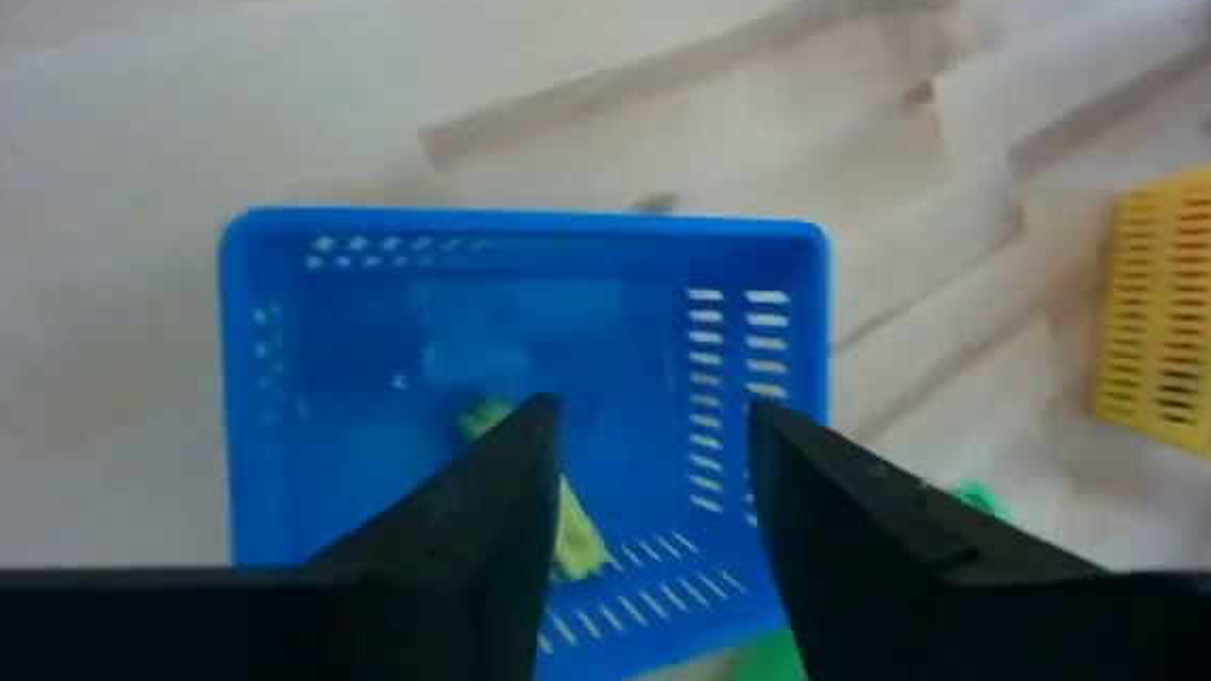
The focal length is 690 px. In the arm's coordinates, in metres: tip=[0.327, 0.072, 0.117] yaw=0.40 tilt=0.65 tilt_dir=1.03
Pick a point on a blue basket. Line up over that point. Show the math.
Blue basket: at (406, 310)
Where the gripper would land: (434, 376)
Gap right in the picture ≈ -0.009 m
Gap up in the picture ≈ 0.020 m
Picture right, in the arm's axes = (cos(yaw), sin(yaw)) = (cos(0.40), sin(0.40)) = (0.921, 0.389)
Picture up, in the arm's axes = (-sin(yaw), cos(yaw)) = (-0.389, 0.921)
Move = gap right × picture right + gap up × picture up = -0.009 × (0.921, 0.389) + 0.020 × (-0.389, 0.921) = (-0.016, 0.015) m
Target = tip + move = (0.327, 0.072) + (-0.016, 0.015) = (0.311, 0.087) m
Distance to move = √((-0.016)² + 0.015²) = 0.022 m
Lined up before the move (within 0.02 m)? 0.022 ≥ 0.02, so no
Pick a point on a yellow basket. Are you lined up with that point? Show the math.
Yellow basket: at (1173, 319)
Where the gripper would land: (434, 376)
Gap right in the picture ≈ 0.370 m
Gap up in the picture ≈ 0.016 m
Picture right, in the arm's axes = (cos(yaw), sin(yaw)) = (cos(0.40), sin(0.40)) = (0.921, 0.389)
Picture up, in the arm's axes = (-sin(yaw), cos(yaw)) = (-0.389, 0.921)
Move = gap right × picture right + gap up × picture up = 0.370 × (0.921, 0.389) + 0.016 × (-0.389, 0.921) = (0.335, 0.159) m
Target = tip + move = (0.327, 0.072) + (0.335, 0.159) = (0.662, 0.231) m
Distance to move = √(0.335² + 0.159²) = 0.371 m
Lined up (within 0.02 m)? 0.371 ≥ 0.02, so no
